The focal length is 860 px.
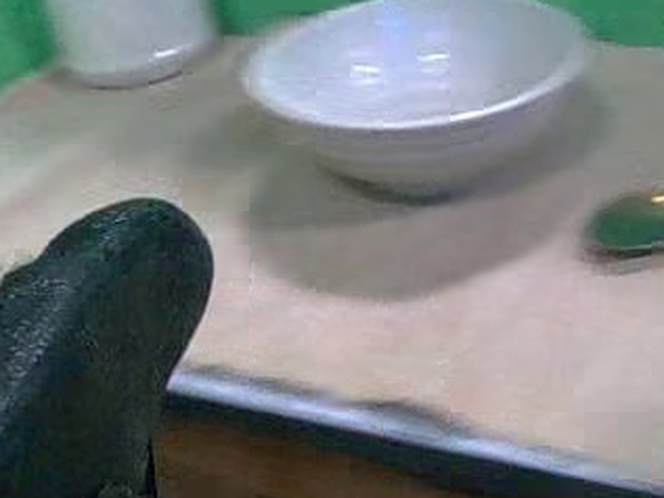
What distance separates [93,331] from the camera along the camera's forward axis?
0.07 meters

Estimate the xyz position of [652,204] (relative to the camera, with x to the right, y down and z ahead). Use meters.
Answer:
(0.141, -0.020, 0.368)

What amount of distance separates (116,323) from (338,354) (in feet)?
0.83

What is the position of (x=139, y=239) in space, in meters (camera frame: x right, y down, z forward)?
(-0.020, -0.001, 0.089)

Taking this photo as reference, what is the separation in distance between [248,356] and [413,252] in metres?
0.09

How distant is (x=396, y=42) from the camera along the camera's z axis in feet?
1.51

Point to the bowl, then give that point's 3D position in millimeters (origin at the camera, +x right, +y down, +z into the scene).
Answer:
(417, 84), at (47, -89, 458)

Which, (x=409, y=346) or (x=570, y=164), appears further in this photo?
(x=570, y=164)

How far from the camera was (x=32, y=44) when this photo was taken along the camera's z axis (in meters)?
0.60

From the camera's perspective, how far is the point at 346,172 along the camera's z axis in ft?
1.27

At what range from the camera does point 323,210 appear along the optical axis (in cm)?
41.2

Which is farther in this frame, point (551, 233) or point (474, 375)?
point (551, 233)

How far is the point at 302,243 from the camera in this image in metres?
0.39

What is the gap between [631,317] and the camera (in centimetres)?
32.0

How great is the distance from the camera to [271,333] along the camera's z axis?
0.34m

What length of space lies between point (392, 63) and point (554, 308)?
0.613 ft

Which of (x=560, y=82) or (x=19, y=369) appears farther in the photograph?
(x=560, y=82)

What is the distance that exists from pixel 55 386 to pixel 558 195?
350 millimetres
